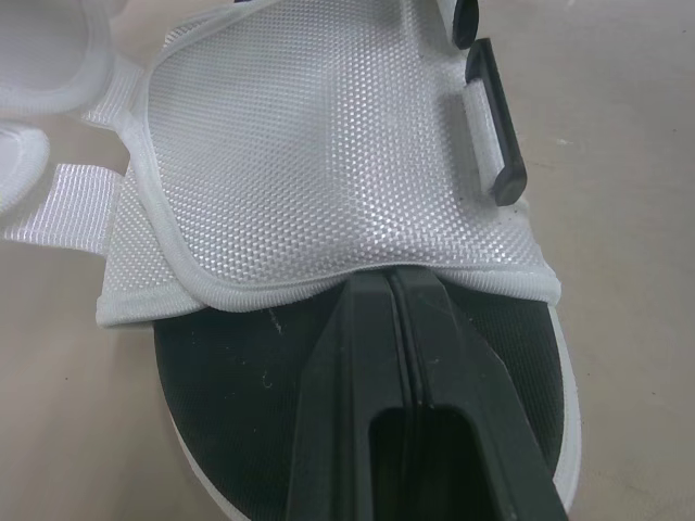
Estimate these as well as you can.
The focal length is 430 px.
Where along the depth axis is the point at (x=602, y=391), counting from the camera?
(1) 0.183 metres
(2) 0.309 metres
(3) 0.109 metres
(3)
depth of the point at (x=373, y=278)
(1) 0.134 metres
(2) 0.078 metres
(2)
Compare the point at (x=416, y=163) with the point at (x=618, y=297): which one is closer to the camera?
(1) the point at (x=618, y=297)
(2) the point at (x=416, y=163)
(2)
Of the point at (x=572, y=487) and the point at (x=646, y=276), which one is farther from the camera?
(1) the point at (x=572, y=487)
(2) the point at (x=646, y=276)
(2)
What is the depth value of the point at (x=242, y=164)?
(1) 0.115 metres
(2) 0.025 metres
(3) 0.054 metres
(1)
